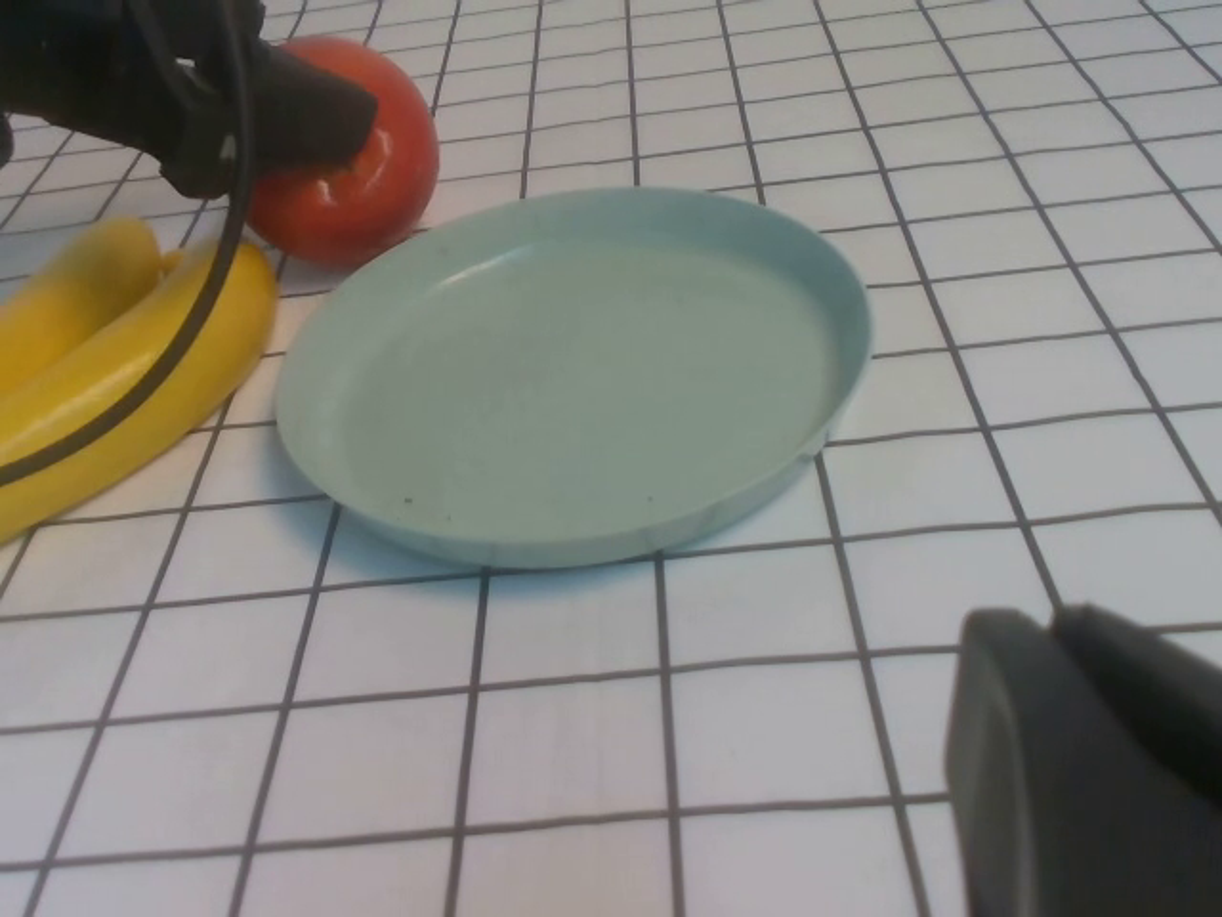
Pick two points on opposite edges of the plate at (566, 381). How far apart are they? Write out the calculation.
Physical span ≈ 19.1 cm
Edges: (281, 431), (870, 327)
Apparent span = √((870 − 281)² + (431 − 327)²) = 598 px
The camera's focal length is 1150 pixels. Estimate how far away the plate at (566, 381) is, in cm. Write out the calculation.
Distance from the camera = focal length × physical span ÷ apparent span = 1150 × 19.1 ÷ 598 = 36.7 cm
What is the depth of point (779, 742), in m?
0.280
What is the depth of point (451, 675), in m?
0.310
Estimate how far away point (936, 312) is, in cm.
40.5
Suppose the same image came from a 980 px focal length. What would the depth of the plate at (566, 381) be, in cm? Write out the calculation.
Distance from the camera = focal length × physical span ÷ apparent span = 980 × 19.1 ÷ 598 = 31.3 cm
